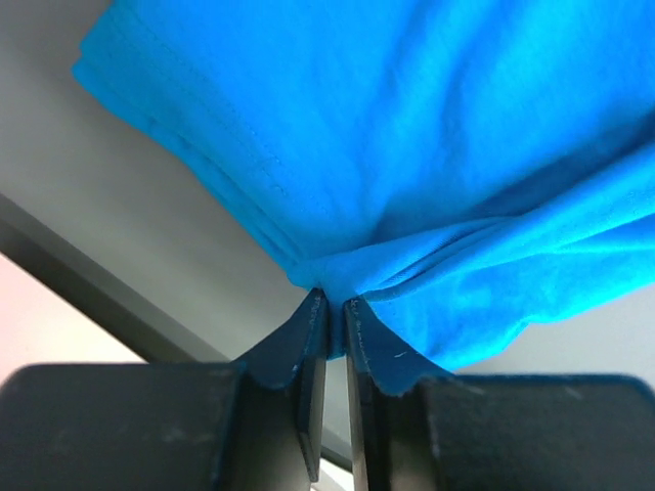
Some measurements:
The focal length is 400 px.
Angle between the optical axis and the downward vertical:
35 deg
